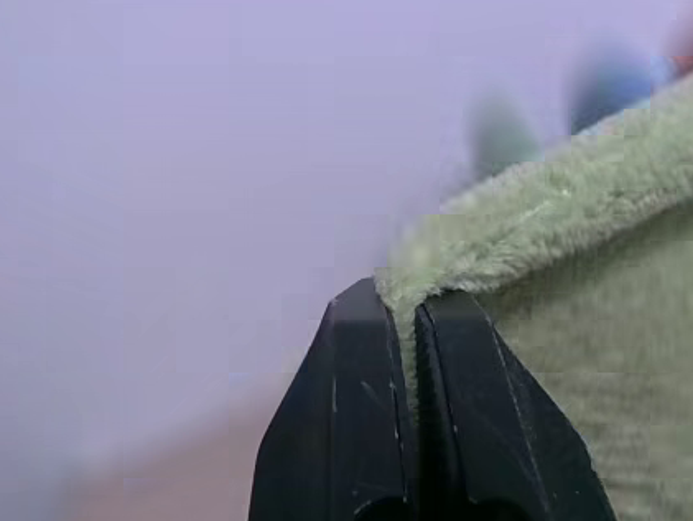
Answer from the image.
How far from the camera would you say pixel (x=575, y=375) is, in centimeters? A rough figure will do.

Seen from the camera, pixel (x=575, y=375) lies at a depth of 10 cm.

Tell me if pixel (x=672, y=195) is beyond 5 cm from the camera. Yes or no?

yes

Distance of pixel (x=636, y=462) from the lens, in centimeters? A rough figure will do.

The estimated depth of pixel (x=636, y=462) from the camera is 10 cm.

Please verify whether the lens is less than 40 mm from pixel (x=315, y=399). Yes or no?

no

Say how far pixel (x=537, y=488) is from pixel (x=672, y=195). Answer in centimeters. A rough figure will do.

The direct distance between pixel (x=537, y=488) and pixel (x=672, y=195) works out to 5 cm.

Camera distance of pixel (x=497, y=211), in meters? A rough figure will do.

From the viewpoint of this photo, pixel (x=497, y=211) is 0.09 m away.

